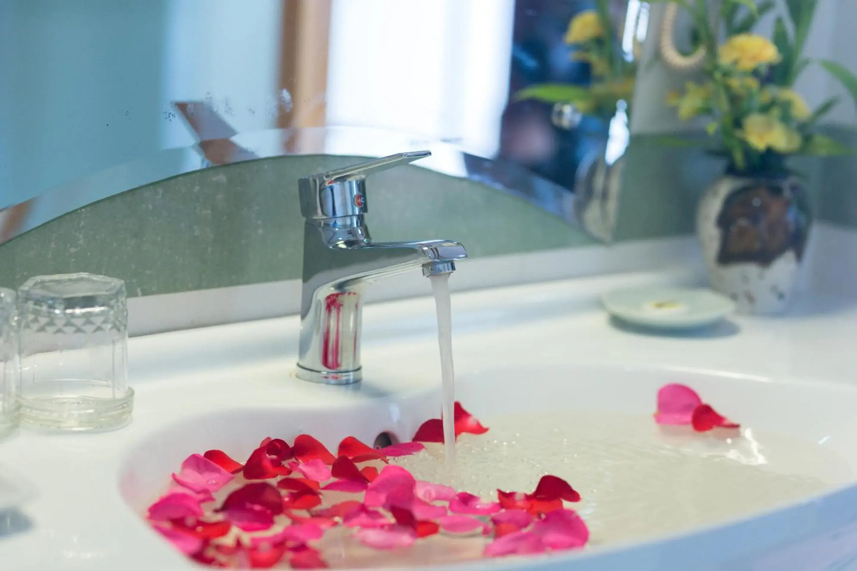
Estimate depth: the white saucer. Measure in centimeters. Return JSON.
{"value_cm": 132.2}
Tell me the distance from the viewpoint to the clear drinking glass located at x=74, y=352. Measure in centimeters. Return JSON.
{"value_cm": 101.3}
How far into the scene is the ceramic flower vase located at x=755, y=238, counting from the camera? Measure in centimeters. Return JSON.
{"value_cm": 134.3}
Give the depth of pixel x=167, y=63 relative to the camera. Measure in centimeters. Return JSON.
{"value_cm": 105.7}
What's the as-the-crow-flies distance from the ceramic flower vase located at x=755, y=238 to the white saucer located at x=668, y=306? Measure in centimeters. Return JSON.
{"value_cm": 10.4}
camera to pixel x=93, y=452 distance pls
Measure in centimeters. Return JSON.
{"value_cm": 95.2}
